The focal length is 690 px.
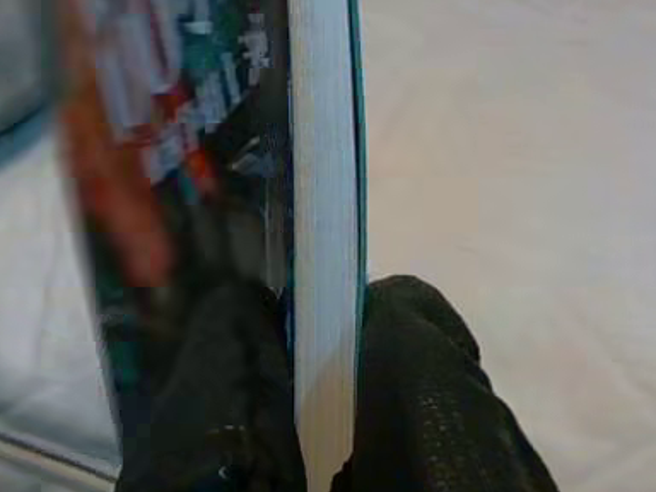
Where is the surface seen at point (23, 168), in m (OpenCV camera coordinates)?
(-0.231, -0.059, 0.505)

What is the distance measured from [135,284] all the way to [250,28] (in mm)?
68

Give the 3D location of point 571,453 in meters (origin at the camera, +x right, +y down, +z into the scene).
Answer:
(0.110, 0.095, 0.329)

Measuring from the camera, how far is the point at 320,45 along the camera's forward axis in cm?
8.2

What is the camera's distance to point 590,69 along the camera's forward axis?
604 mm

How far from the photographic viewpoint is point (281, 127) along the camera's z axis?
0.296ft

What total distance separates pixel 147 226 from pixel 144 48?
36 millimetres

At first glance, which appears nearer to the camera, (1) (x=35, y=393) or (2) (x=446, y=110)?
(1) (x=35, y=393)

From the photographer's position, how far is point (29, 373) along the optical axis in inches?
15.73

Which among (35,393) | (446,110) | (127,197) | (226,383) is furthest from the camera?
(446,110)

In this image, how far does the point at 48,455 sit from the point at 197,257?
13.03 inches

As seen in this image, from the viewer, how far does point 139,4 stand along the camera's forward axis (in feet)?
0.41

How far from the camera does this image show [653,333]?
1.212ft

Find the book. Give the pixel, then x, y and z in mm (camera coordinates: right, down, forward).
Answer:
[226,106], at (-17, -23, 114)

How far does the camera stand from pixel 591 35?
65.9 cm

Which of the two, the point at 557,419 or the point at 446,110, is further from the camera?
the point at 446,110

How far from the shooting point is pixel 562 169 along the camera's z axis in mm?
489

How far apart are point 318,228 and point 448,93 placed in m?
0.53
